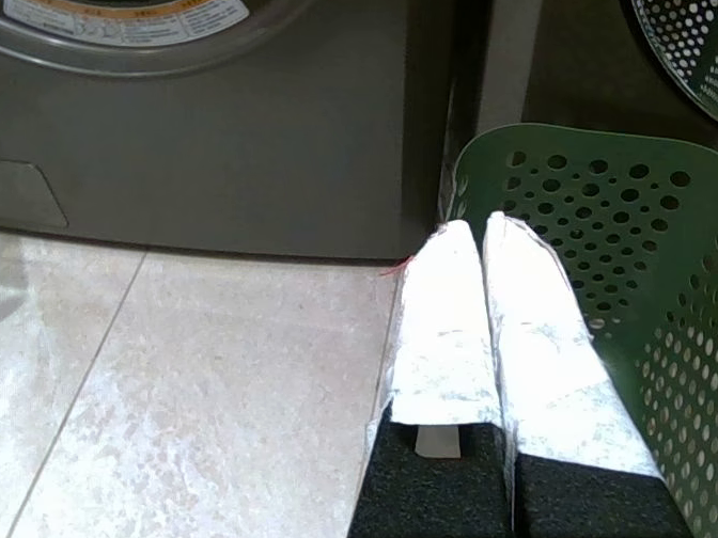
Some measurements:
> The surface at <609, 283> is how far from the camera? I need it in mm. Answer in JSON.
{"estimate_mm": 761}
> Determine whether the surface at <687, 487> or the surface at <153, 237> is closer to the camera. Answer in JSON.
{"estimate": "surface at <687, 487>"}
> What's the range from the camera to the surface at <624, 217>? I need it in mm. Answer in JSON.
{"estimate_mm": 690}
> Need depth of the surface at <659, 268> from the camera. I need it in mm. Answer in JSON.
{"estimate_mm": 716}
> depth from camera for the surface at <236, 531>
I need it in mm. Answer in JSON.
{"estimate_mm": 733}
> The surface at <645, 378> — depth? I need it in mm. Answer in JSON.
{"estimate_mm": 770}
